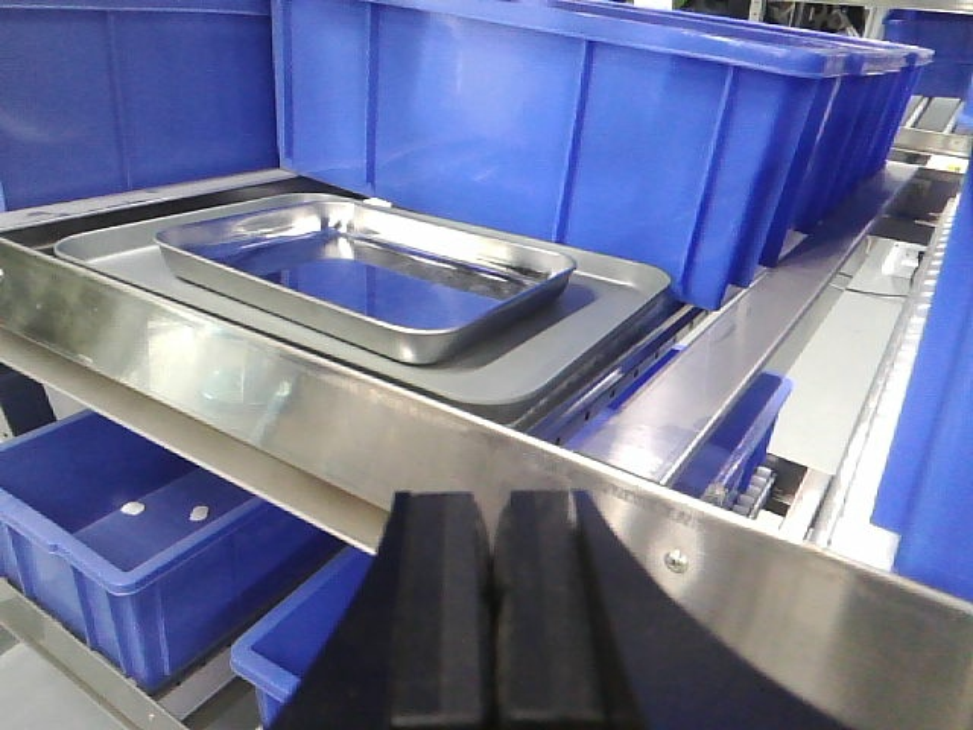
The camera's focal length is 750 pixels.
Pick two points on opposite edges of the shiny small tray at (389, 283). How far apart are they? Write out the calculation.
Actual span: about 24.9 cm
Opposite edges: (161, 232), (527, 314)
Span in pixels = sqrt((527 - 161)^2 + (314 - 232)^2) = 375 px
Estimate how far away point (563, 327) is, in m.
0.450
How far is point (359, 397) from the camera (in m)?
0.344
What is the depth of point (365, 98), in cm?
62.1
